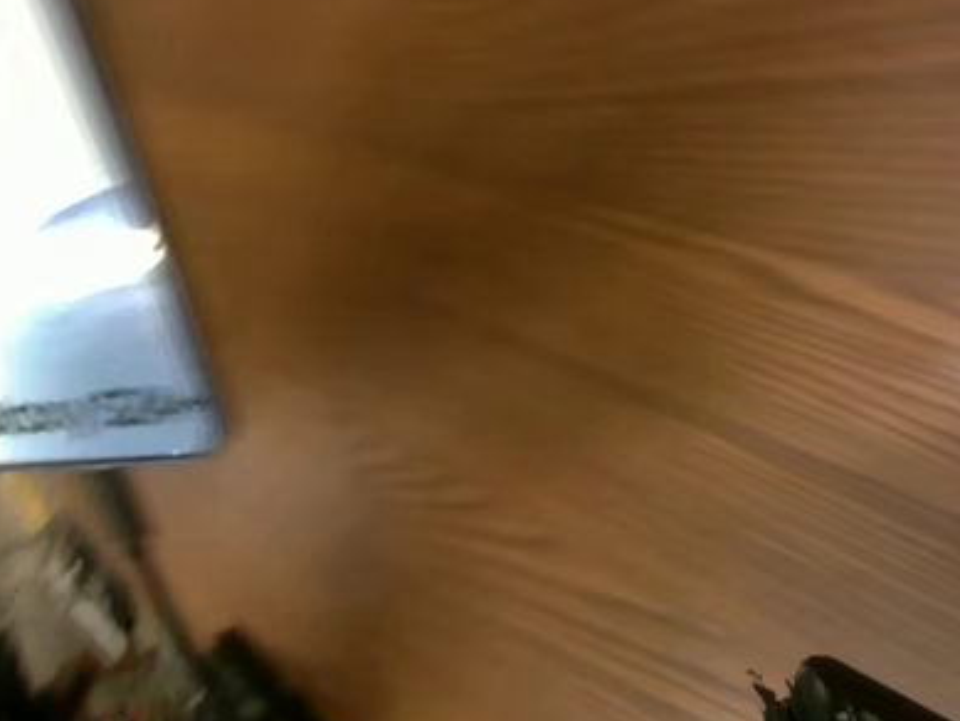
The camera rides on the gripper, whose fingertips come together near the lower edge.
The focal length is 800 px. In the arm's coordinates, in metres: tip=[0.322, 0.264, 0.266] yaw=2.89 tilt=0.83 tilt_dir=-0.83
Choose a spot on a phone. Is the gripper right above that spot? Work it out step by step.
Phone: pixel (1, 253)
Where the gripper would land: (906, 493)
Gap right in the picture ≈ -0.098 m
Gap up in the picture ≈ 0.063 m
Picture right, in the arm's axes = (cos(yaw), sin(yaw)) = (cos(2.89), sin(2.89)) = (-0.969, 0.249)
Picture up, in the arm's axes = (-sin(yaw), cos(yaw)) = (-0.249, -0.969)
Move = gap right × picture right + gap up × picture up = -0.098 × (-0.969, 0.249) + 0.063 × (-0.249, -0.969) = (0.079, -0.085) m
New position = tip + move = (0.322, 0.264) + (0.079, -0.085) = (0.401, 0.179) m
Distance to move = √(0.079² + (-0.085)²) = 0.116 m
Lined up (within 0.02 m)? 0.116 ≥ 0.02, so no
